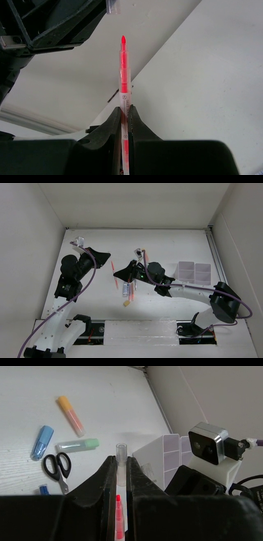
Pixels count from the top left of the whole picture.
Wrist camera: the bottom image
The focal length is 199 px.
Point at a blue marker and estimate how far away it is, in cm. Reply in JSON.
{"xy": [42, 442], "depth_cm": 43.8}
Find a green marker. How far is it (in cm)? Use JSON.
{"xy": [77, 445], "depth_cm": 49.9}
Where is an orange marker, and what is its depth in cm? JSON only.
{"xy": [70, 414], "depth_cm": 52.4}
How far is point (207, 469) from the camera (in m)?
0.24
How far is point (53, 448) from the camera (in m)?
0.46
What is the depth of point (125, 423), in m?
0.69
